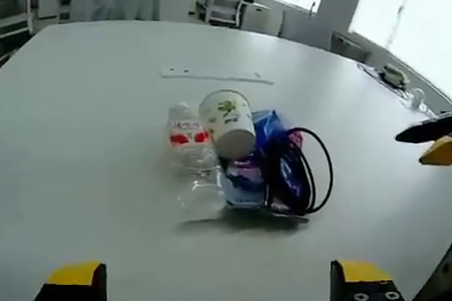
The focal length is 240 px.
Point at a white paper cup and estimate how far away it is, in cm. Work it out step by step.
Pixel: (226, 112)
Endpoints: (208, 131), (251, 117)
Size in the image = √((251 − 208)² + (131 − 117)²) = 45 px
Physical size ≈ 5.6 cm
Depth = focal length × physical size / size in the image = 240 × 5.6 / 45 = 29.9 cm
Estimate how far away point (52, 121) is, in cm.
31.6
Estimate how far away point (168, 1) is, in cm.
260.6
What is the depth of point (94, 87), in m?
0.41
